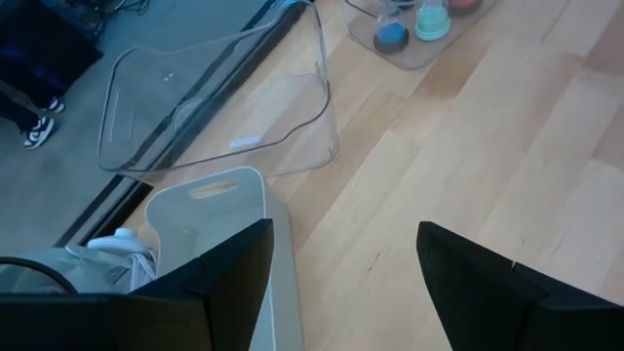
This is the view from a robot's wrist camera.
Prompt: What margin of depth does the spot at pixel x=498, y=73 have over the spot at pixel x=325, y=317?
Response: ~2 inches.

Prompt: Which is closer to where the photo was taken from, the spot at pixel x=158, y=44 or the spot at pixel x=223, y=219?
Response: The spot at pixel x=223, y=219.

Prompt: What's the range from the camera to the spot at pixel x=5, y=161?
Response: ~85 inches.

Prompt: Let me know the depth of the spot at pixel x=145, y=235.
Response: ~16 inches.

